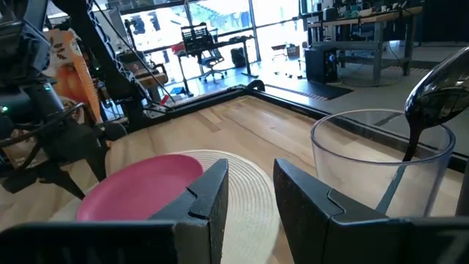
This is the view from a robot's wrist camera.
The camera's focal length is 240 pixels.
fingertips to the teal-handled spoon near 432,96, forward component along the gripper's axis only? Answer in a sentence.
The axial distance from the jaws to the teal-handled spoon near 432,96 is 0.070 meters.
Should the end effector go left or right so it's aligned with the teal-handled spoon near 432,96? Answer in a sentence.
Relative to my fingers, the teal-handled spoon near 432,96 is on my right.
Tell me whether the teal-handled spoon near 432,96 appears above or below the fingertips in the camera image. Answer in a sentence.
In the camera image, the teal-handled spoon near 432,96 is above the fingertips.
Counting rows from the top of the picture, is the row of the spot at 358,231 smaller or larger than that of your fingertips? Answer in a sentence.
The row number is larger for the spot at 358,231.
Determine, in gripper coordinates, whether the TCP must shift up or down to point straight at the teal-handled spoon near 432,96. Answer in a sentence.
In the gripper's frame, pointing straight at the teal-handled spoon near 432,96 requires the gripper to move up.
